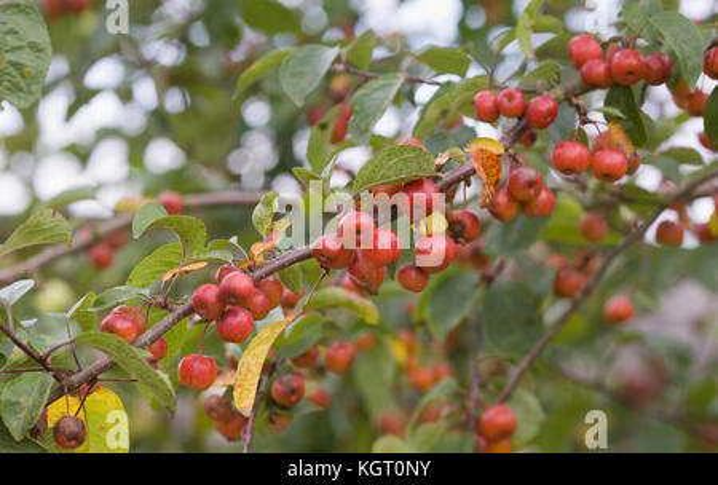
Can I get the width of the red crab apple at 382,249 in cm? Digits only. -> 1.9
Estimate the distance from the camera to the red crab apple at 382,249. Measure in cm. Digits only. -> 52.8
The yellow leaf at 254,366 is how far from the red crab apple at 382,249 in cm? Digits only. -> 8.6
